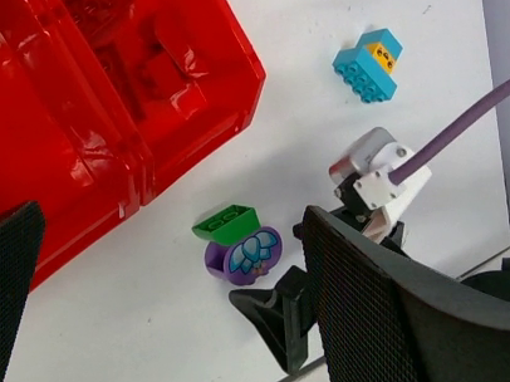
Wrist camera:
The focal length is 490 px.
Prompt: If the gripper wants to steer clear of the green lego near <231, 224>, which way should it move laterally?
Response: Left.

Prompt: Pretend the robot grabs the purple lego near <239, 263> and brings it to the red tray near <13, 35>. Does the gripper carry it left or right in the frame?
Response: Left.

